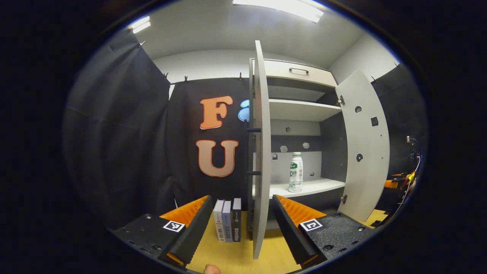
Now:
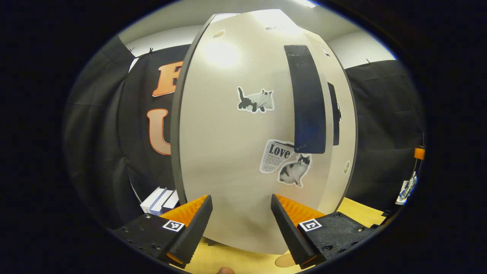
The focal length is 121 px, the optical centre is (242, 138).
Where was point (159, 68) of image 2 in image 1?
[201, 102]
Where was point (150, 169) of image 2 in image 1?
[196, 187]
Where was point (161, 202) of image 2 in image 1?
[227, 210]
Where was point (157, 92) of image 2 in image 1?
[204, 125]
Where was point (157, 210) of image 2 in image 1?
[228, 213]
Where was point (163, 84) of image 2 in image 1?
[208, 118]
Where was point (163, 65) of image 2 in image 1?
[204, 98]
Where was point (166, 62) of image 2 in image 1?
[205, 95]
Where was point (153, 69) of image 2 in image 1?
[194, 101]
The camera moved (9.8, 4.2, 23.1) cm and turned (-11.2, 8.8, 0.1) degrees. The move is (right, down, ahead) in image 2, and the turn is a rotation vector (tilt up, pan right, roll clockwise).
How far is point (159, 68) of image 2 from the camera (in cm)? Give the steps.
Match in image 1: (201, 102)
Lens distortion: too large to triangulate
Depth: about 55.7 cm
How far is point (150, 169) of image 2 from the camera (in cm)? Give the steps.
Match in image 1: (196, 187)
Lens distortion: too large to triangulate
Depth: about 57.5 cm
